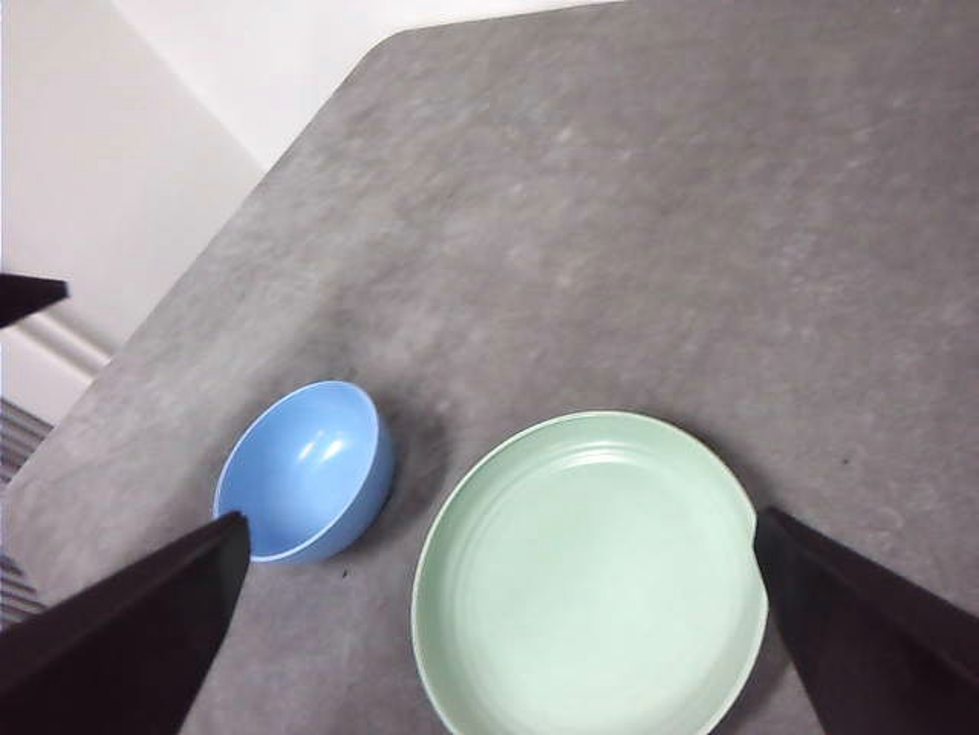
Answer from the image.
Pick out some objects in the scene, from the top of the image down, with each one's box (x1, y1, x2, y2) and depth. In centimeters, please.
- blue bowl: [213, 381, 393, 564], 52.1 cm
- light green plate: [411, 412, 766, 735], 38.2 cm

